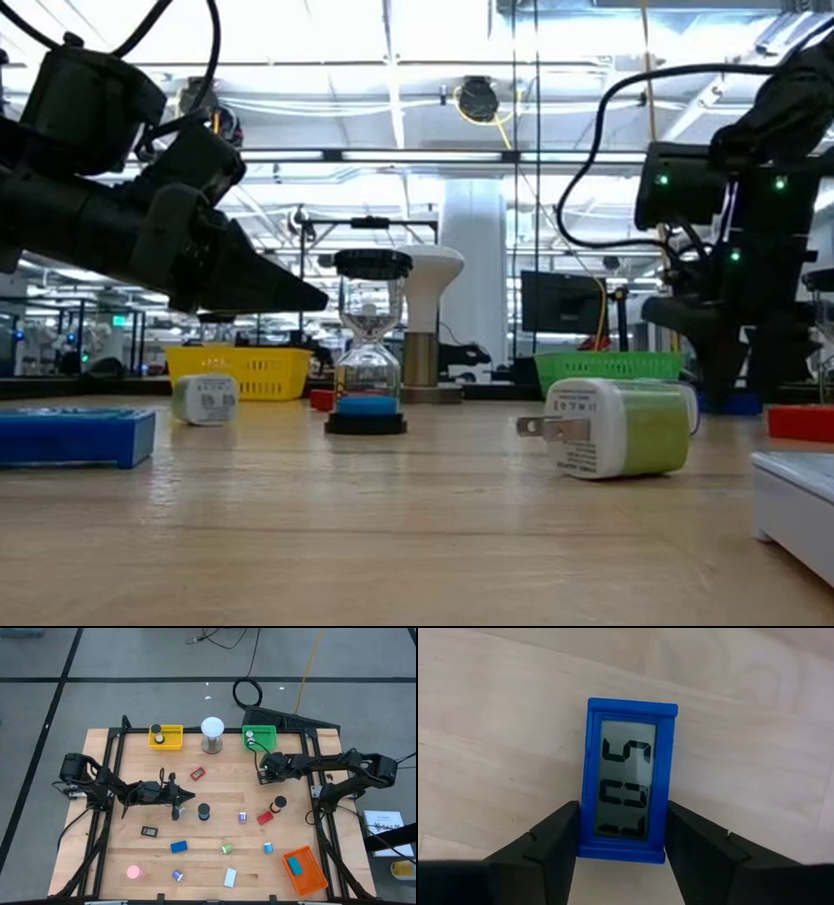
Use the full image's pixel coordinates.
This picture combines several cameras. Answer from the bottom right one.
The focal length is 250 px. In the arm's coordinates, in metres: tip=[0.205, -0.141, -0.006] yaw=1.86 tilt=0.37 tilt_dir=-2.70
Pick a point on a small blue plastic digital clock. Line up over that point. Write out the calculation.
Small blue plastic digital clock: pixel (627, 788)
Spot straight below the gripper: (619, 810)
Offset right in the picture ≈ 0.003 m
Offset up in the picture ≈ 0.010 m
Picture right, in the arm's axes = (cos(yaw), sin(yaw)) = (cos(1.86), sin(1.86)) = (-0.285, 0.958)
Picture up, in the arm's axes = (-sin(yaw), cos(yaw)) = (-0.958, -0.285)
Move = offset right × picture right + offset up × picture up = 0.003 × (-0.285, 0.958) + 0.010 × (-0.958, -0.285) = (-0.010, 0.000) m
New position = tip + move = (0.205, -0.141) + (-0.010, 0.000) = (0.195, -0.141) m
Distance to move = √((-0.010)² + 0.000²) = 0.010 m
Lined up already (within 0.02 m)? 0.010 < 0.02, so yes
